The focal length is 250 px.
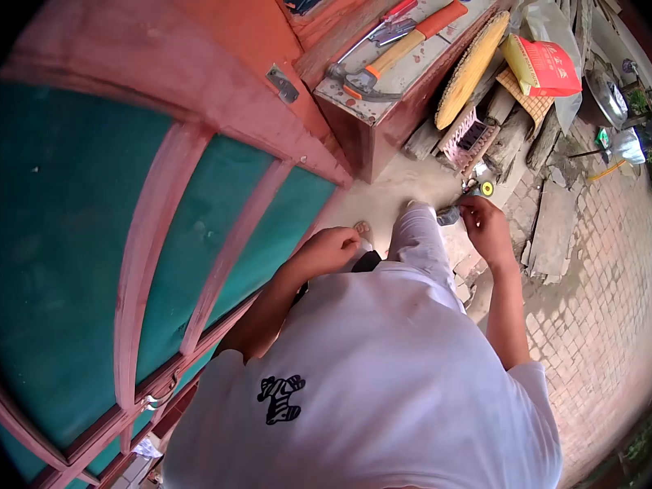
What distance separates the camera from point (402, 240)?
677 millimetres

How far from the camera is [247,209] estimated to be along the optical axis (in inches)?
14.95

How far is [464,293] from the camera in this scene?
1.519m

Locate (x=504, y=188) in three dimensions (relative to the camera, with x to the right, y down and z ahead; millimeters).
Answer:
(1107, -359, 1242)

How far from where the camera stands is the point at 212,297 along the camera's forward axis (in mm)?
435

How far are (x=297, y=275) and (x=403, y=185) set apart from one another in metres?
1.091

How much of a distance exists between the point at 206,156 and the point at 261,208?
119.8 cm

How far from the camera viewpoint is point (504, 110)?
861mm

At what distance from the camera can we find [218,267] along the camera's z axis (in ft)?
1.342

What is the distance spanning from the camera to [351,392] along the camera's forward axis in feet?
0.512

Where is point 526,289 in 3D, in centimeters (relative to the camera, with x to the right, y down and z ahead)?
(175.4, 38.1, 164.9)

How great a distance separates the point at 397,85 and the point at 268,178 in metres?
0.242

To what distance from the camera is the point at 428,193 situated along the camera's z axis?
1.288m

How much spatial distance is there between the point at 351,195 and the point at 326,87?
988 millimetres

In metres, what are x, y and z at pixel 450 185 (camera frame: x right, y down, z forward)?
(0.712, -0.344, 1.284)

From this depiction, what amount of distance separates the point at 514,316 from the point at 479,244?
0.132 meters

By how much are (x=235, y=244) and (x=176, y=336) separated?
258 millimetres

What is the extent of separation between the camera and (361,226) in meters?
1.339
